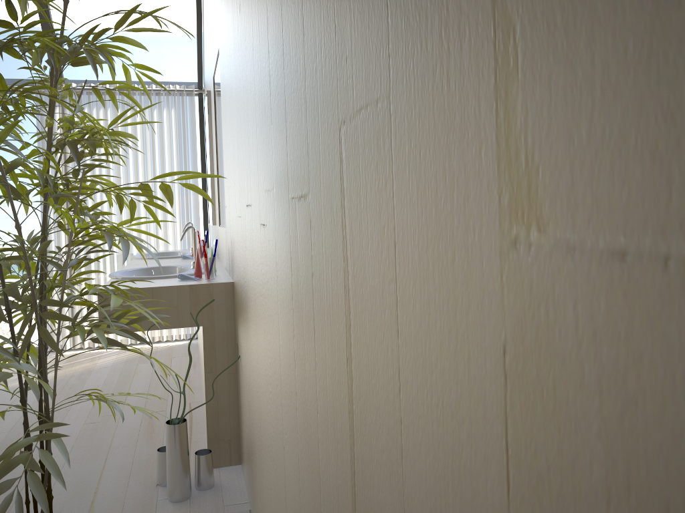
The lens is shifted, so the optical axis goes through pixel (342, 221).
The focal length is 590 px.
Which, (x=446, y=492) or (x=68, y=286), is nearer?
(x=446, y=492)

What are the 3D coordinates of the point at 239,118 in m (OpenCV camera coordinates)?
(-0.34, -0.33, 1.93)

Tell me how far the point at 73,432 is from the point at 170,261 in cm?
109

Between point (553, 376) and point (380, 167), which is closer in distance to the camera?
point (553, 376)

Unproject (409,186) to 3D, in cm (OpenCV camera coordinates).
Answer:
(5, -3, 48)

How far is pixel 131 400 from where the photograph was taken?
3404mm

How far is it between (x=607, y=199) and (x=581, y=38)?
75 millimetres

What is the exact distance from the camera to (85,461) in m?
2.58

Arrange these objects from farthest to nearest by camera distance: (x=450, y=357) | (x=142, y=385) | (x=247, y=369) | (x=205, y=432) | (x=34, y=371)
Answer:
(x=142, y=385) > (x=205, y=432) > (x=247, y=369) > (x=34, y=371) > (x=450, y=357)

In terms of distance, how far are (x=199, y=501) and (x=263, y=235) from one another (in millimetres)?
1306

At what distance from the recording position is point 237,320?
2.38 metres

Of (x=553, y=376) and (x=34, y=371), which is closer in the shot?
(x=553, y=376)

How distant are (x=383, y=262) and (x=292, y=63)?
52 cm

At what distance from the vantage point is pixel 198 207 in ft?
15.9

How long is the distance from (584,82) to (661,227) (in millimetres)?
77

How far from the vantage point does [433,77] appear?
1.41 ft

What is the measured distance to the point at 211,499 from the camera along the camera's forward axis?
2.20 meters

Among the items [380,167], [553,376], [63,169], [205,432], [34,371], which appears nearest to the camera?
[553,376]

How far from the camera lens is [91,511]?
7.02 ft

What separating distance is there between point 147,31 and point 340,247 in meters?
0.92

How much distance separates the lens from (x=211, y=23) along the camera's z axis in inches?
131

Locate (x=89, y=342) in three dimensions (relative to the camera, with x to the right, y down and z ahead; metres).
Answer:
(-2.00, 0.96, 4.69)

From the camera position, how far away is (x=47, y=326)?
4.59 metres
